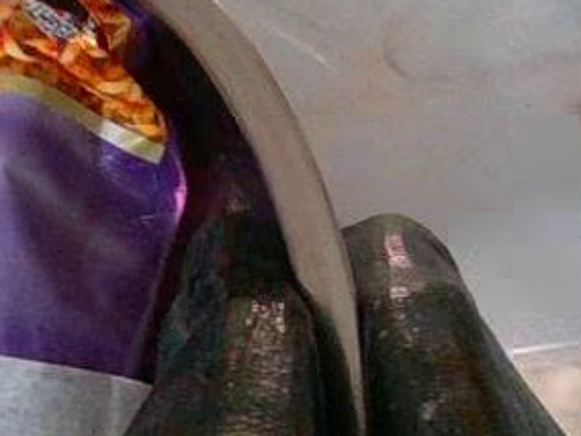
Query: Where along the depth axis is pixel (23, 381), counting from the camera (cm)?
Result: About 10 cm
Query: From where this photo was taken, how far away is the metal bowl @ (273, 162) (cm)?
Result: About 9 cm
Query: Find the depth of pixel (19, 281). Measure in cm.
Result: About 10 cm
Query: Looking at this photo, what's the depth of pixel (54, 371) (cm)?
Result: About 10 cm
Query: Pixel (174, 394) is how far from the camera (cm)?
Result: About 7 cm
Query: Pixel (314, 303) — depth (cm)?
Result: About 8 cm
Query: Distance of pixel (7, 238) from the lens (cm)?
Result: About 10 cm
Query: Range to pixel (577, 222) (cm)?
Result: About 12 cm
